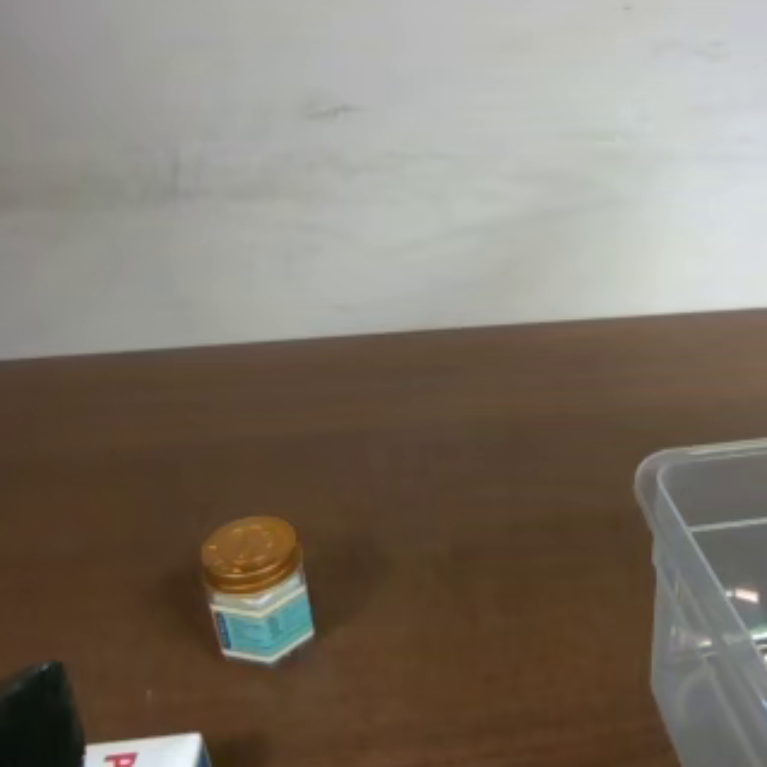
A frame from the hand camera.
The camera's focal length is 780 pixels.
breadth of the gold lid = 0.04 metres
the gold lid distance from lens = 0.31 metres
